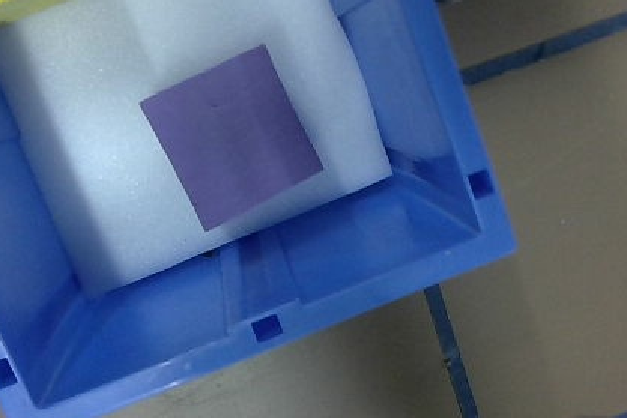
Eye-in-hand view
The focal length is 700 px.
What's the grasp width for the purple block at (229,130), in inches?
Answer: 2.3 inches.
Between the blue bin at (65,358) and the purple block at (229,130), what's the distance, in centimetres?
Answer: 12.1 centimetres.
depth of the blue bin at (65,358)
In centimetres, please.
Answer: 29.7 centimetres.
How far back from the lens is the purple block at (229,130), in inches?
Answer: 12.1 inches.
